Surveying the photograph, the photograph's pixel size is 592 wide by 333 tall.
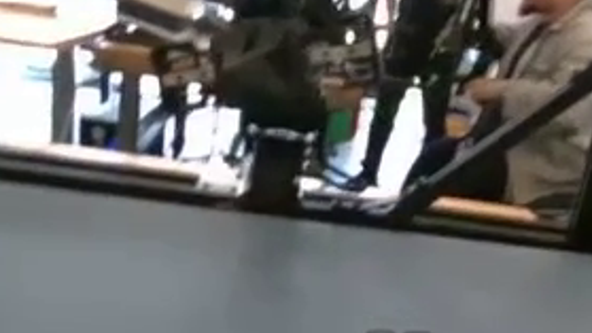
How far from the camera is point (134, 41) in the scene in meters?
2.052

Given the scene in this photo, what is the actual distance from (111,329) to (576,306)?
17.35 inches

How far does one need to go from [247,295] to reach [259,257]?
86 millimetres

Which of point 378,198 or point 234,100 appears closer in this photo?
point 234,100

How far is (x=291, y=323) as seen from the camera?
53.9 centimetres

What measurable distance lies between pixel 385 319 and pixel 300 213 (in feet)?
0.758

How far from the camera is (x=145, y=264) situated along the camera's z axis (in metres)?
0.608

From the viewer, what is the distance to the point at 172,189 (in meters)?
0.774

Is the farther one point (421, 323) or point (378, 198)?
point (378, 198)

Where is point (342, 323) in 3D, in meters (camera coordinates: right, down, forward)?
(0.038, 0.129, 0.552)

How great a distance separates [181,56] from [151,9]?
308 mm

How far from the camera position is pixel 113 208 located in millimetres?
733

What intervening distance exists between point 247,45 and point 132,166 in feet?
0.949

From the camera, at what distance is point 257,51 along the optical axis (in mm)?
591

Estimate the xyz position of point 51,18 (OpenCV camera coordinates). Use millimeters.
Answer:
(-698, -420, 2074)

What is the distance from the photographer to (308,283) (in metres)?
0.623

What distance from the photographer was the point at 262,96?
59.5cm

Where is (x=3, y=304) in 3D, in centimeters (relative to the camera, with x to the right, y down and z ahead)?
(-21.3, 10.1, 50.4)

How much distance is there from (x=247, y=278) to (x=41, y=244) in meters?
0.183

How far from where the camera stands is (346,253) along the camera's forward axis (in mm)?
707
